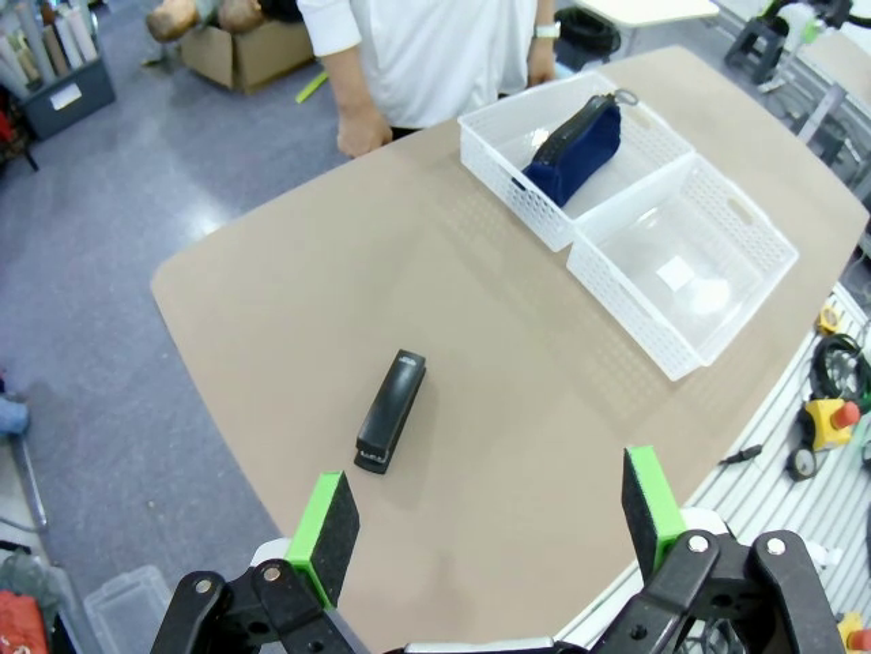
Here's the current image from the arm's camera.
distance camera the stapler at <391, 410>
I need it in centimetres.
44.4
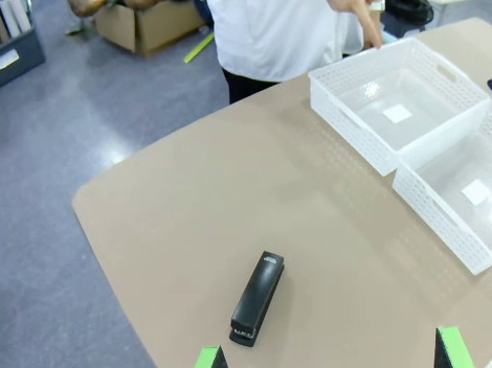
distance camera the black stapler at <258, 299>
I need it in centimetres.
44.3
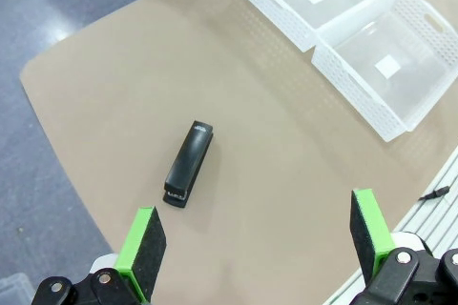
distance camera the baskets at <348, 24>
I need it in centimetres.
58.4
